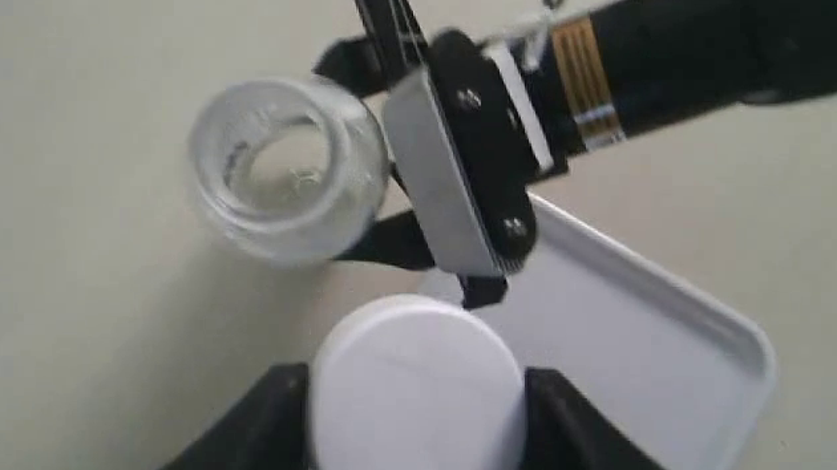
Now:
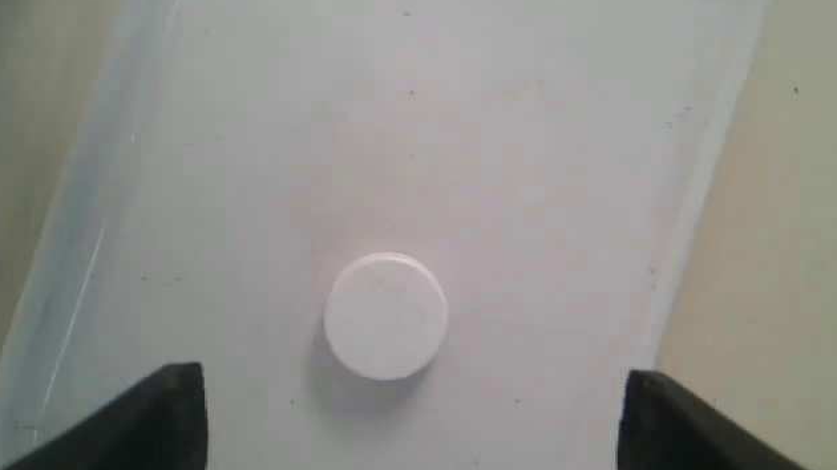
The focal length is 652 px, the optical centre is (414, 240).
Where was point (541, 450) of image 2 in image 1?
out of view
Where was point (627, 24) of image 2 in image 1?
[663, 376]
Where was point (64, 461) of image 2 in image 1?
on the gripper
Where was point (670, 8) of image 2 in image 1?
[689, 373]
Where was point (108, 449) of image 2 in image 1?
on the gripper
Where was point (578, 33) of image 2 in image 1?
[633, 375]
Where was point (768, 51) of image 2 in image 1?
[746, 411]
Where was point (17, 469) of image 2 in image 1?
on the gripper
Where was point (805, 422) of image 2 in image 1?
out of view
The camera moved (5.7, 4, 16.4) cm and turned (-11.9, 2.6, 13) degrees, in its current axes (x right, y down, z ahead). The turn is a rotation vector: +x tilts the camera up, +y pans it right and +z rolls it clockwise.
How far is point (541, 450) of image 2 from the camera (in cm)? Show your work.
Match in image 1: out of view, so can't triangulate
Depth ≈ 21.9 cm
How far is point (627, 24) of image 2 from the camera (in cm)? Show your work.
Match in image 1: (663, 376)
Lens distortion: small
Without the rotation = (663, 376) rotated by (11.9, -2.6, -13) degrees = (635, 185)
Shift in y = 185 - 24 = 161 px
Pixels from centre = 185 - 240 = -55 px
Depth = (focal length · move down - pixels from centre · move ahead) / shift = (652 · 4 - (-55) · 16.4) / 161 = (2608 - (-902)) / 161 = 3510 / 161 = 21.8 cm
